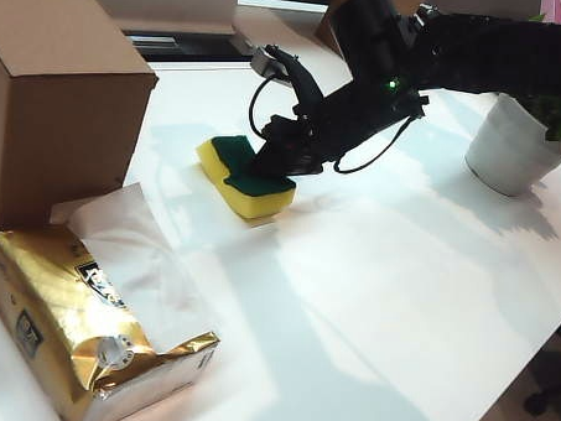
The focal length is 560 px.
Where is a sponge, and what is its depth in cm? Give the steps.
Position in the image: (255, 197)
Edge pixels: (205, 142), (279, 210)
Size in pixels = sqrt((279 - 205)^2 + (210 - 142)^2) = 100 px
Real size ≈ 10.4 cm
Depth = focal length * real size / size in pixels = 560 * 10.4 / 100 = 58.2 cm
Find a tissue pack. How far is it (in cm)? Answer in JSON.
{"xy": [91, 355], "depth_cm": 34.3}
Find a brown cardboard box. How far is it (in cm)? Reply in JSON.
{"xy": [30, 87], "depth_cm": 30.9}
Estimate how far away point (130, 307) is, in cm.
37.2
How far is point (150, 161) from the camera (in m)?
0.576
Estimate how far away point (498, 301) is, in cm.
72.5
